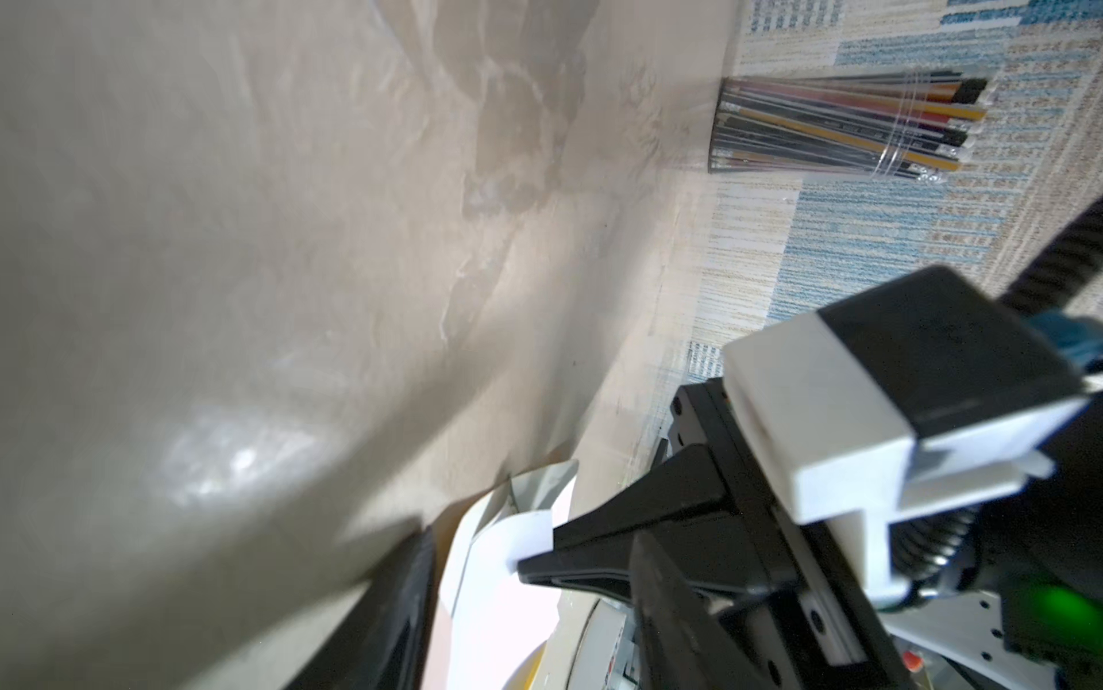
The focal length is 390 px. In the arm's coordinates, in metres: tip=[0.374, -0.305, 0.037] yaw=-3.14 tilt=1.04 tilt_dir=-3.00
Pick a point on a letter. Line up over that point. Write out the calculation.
Letter: pixel (496, 597)
Going straight down, the gripper lands at: (450, 517)
Gap right in the picture ≈ 0.018 m
Gap up in the picture ≈ -0.047 m
Picture right, in the arm's axes = (cos(yaw), sin(yaw)) = (cos(-3.14), sin(-3.14)) = (-1.000, -0.002)
Picture up, in the arm's axes = (-sin(yaw), cos(yaw)) = (0.002, -1.000)
Move = gap right * picture right + gap up * picture up = 0.018 * (-1.000, -0.002) + (-0.047) * (0.002, -1.000) = (-0.018, 0.047) m
Goal = tip + move = (0.374, -0.305) + (-0.018, 0.047) = (0.356, -0.258) m
Distance to move = sqrt((-0.018)^2 + 0.047^2) = 0.050 m
Lined up before moving (within 0.02 m)? 0.050 >= 0.02, so no
